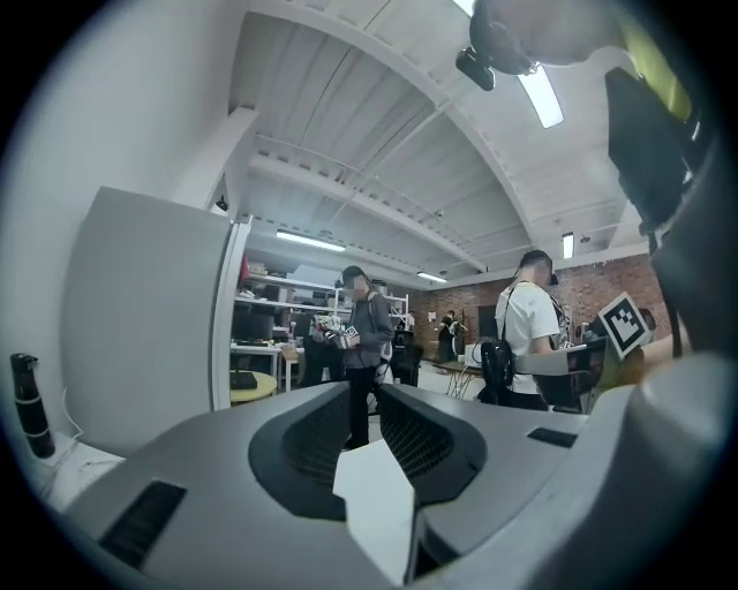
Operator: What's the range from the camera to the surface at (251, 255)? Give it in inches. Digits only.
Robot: 131.4
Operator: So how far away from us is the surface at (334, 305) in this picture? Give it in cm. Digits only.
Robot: 332.2
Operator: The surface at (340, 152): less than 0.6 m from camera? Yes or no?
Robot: No.
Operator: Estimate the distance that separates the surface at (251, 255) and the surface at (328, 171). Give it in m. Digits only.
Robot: 2.646
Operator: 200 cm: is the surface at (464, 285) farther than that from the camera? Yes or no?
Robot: Yes.
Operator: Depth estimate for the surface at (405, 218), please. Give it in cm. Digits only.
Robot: 259.3
